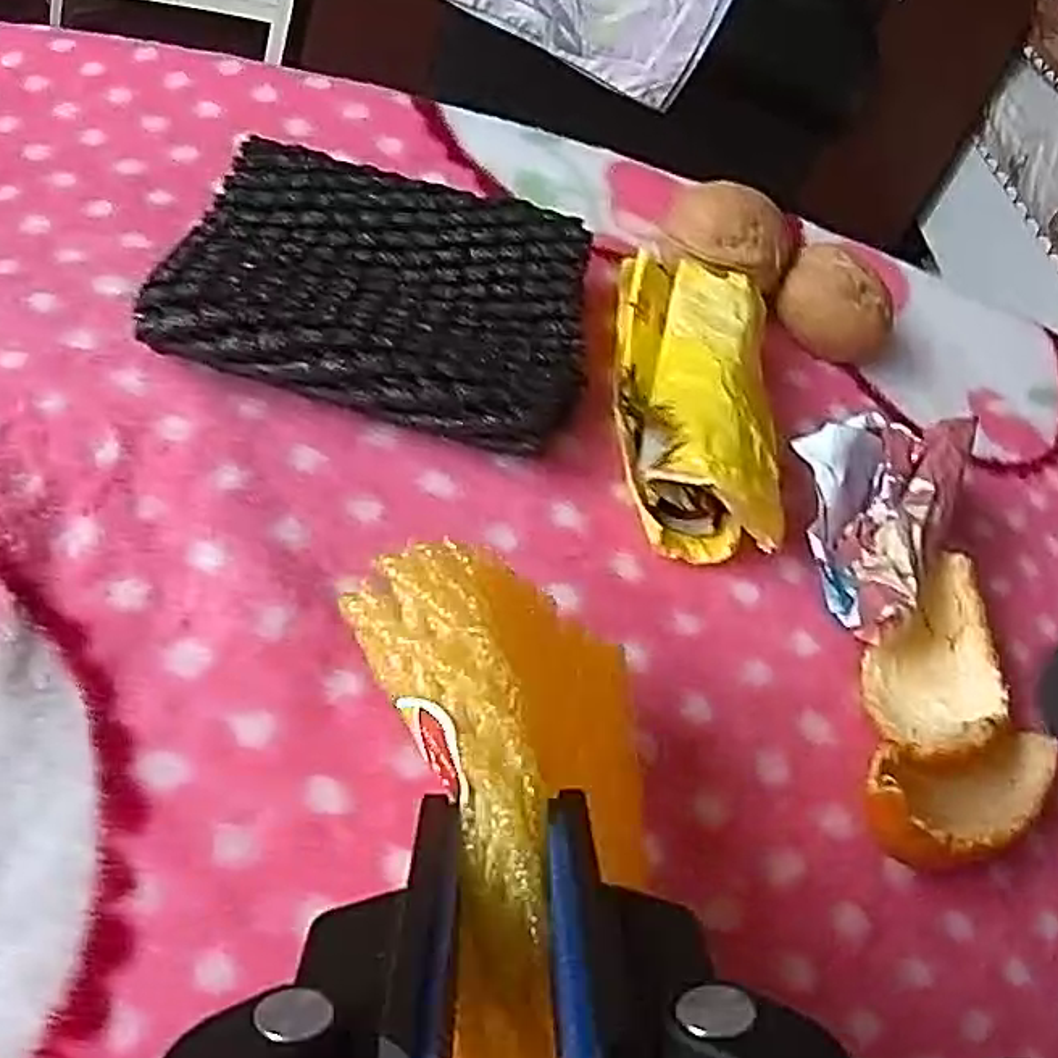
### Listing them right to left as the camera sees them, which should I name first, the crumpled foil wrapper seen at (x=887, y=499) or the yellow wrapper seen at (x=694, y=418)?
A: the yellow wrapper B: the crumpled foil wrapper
B: the crumpled foil wrapper

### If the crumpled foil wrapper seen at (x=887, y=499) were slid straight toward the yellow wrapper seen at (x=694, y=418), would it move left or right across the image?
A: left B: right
A: left

